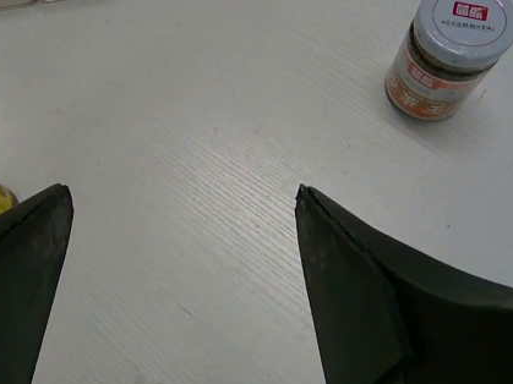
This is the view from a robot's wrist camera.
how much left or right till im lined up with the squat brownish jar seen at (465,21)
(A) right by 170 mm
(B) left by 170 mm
A
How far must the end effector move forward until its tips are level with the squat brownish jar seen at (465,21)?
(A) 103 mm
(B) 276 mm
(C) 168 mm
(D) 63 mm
C
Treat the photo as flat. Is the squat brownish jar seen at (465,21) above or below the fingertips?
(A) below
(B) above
B
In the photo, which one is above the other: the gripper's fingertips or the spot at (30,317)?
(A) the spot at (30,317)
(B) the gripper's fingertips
B
